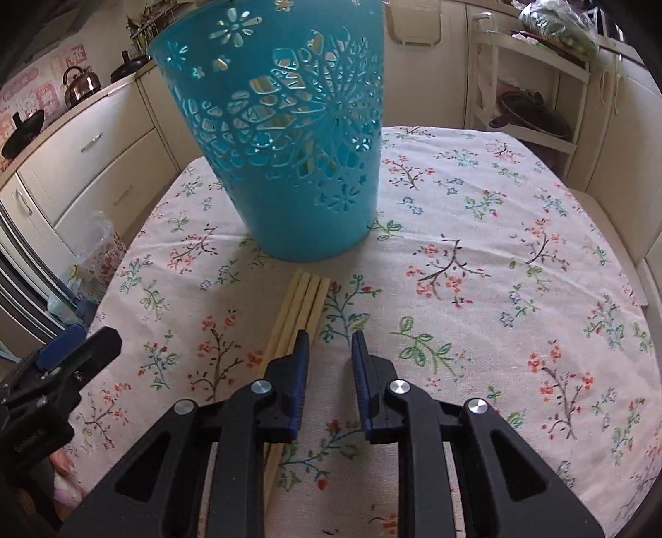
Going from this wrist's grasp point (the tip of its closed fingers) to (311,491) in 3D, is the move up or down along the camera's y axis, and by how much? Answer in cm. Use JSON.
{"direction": "down", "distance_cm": 6.1}

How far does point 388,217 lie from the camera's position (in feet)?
0.611

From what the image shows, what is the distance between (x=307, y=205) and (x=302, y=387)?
0.292 feet

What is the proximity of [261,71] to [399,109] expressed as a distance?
945mm

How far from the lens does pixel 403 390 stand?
0.248 ft

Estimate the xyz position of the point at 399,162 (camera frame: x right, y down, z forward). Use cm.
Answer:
(6.9, -11.7, 23.3)

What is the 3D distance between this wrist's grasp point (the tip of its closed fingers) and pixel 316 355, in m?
0.010

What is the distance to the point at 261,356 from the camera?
0.437 ft

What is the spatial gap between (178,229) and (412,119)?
0.928 metres

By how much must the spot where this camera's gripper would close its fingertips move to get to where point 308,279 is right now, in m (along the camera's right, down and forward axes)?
(-0.016, -0.035, 0.029)

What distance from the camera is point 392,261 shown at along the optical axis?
0.160 m

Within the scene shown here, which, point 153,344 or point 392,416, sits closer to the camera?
point 392,416

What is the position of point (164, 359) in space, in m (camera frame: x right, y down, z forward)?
(-0.111, 0.054, 0.136)

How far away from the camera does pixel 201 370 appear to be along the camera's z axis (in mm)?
130

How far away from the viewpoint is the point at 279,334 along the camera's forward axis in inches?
5.51

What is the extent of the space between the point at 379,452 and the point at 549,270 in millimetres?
164

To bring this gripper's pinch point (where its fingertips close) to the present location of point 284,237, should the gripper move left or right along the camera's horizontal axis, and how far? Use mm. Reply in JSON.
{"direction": "left", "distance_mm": 30}

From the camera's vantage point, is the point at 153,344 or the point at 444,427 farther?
the point at 153,344

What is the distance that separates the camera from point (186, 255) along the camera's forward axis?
19.4cm

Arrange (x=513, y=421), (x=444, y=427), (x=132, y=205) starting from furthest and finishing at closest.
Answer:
(x=132, y=205), (x=513, y=421), (x=444, y=427)

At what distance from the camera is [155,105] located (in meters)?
0.844

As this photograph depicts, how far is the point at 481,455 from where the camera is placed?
0.046 meters

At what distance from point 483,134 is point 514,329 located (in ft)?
0.929

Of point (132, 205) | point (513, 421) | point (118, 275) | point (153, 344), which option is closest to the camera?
point (513, 421)

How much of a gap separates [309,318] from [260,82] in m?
0.121

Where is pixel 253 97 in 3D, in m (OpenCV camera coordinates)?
(-0.030, -0.069, 0.076)

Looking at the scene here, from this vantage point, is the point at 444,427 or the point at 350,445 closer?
the point at 444,427
